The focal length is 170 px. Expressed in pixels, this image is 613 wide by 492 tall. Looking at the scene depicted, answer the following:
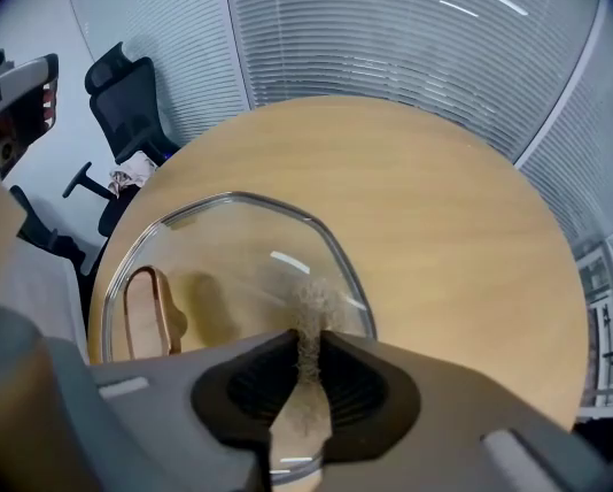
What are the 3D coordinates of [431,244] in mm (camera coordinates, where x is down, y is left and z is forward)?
(-2, -156, 190)

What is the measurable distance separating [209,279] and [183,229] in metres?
0.091

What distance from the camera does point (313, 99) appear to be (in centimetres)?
43.5

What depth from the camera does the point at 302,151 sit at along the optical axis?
0.284m

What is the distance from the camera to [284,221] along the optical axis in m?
0.207

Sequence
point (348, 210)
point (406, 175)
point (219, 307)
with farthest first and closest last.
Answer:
point (406, 175) > point (348, 210) > point (219, 307)

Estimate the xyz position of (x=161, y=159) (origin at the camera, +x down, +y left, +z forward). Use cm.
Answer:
(-39.3, 66.3, 60.9)

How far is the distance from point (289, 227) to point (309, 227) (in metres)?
0.023

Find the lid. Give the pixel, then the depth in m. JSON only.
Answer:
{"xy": [286, 261], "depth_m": 0.183}

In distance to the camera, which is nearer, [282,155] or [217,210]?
[217,210]

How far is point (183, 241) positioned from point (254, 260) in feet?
0.347

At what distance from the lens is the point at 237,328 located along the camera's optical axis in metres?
0.152

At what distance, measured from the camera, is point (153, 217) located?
223 mm

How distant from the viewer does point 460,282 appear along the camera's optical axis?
0.164m

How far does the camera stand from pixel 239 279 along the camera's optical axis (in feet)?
0.572

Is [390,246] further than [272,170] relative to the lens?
No

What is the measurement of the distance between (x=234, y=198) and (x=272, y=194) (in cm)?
5.3

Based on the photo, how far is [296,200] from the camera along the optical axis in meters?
0.225
